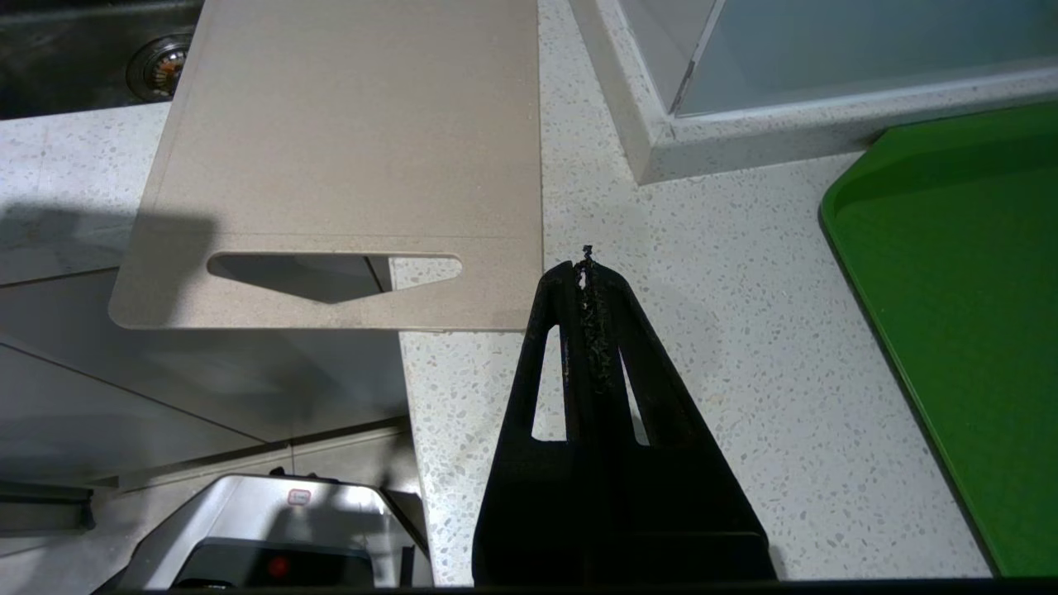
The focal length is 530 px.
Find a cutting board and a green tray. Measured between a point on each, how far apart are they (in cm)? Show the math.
Cutting board: at (350, 145), depth ≈ 34.9 cm
Green tray: at (942, 203), depth ≈ 35.9 cm
Gap in the image plane ≈ 40.5 cm
Depth gap = 35.9 − 34.9 = 1.0 cm
Total distance = √(gap in the image plane² + depth gap²) = √(40.5² + 1.0²) = 40.5 cm
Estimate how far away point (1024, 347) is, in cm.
31.8
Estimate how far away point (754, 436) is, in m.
0.289
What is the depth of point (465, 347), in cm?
29.7
